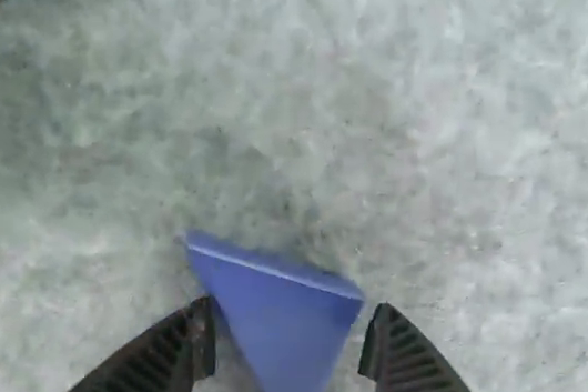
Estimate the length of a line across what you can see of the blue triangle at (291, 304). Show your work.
True size ≈ 3.2 cm
Opposite edges: (234, 338), (340, 276)
Apparent size = sqrt((340 - 234)^2 + (338 - 276)^2) = 123 px
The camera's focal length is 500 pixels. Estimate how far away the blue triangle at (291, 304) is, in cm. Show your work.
Distance from the camera = focal length * true size / apparent size = 500 * 3.2 / 123 = 13.0 cm
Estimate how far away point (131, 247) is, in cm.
11.8
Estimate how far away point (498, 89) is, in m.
0.12
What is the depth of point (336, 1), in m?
0.11
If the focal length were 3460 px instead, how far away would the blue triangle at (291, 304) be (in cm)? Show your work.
Distance from the camera = focal length * true size / apparent size = 3460 * 3.2 / 123 = 90.0 cm
